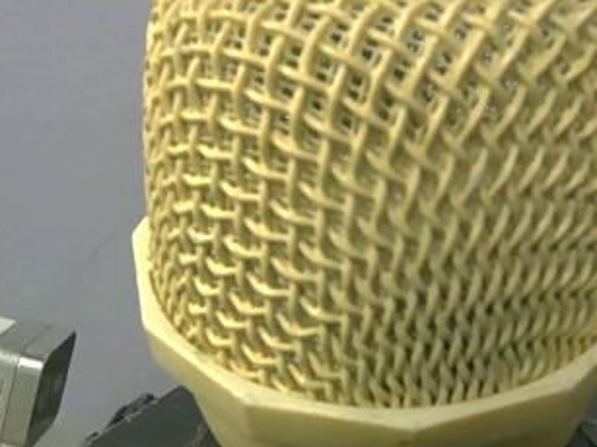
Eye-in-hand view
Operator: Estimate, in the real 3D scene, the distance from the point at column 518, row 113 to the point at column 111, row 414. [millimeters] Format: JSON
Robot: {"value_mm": 871}
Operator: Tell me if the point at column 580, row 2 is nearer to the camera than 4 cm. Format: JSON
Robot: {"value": false}
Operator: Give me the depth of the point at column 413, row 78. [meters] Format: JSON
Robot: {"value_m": 0.062}
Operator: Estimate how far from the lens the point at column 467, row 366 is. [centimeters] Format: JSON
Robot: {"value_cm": 6.9}
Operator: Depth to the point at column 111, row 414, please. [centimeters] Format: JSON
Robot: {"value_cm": 88.5}
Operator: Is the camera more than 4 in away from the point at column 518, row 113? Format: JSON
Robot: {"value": false}
